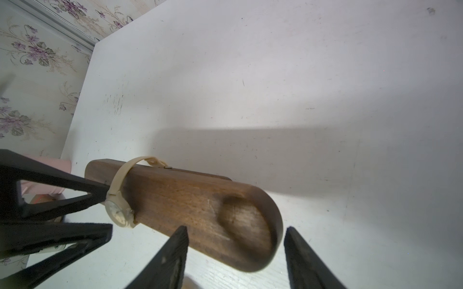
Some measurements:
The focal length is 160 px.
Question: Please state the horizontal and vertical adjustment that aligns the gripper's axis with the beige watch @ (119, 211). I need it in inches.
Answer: Left: 4.0in and down: 1.1in.

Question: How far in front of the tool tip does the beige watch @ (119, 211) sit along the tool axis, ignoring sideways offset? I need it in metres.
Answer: 0.041m.

